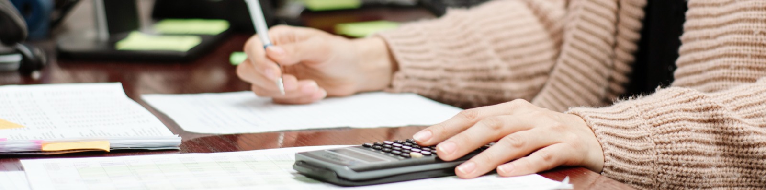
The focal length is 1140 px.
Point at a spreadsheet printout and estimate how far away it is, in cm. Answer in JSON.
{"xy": [298, 116], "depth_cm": 96.5}
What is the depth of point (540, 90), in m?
1.18
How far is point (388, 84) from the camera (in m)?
1.15
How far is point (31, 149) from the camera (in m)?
0.78
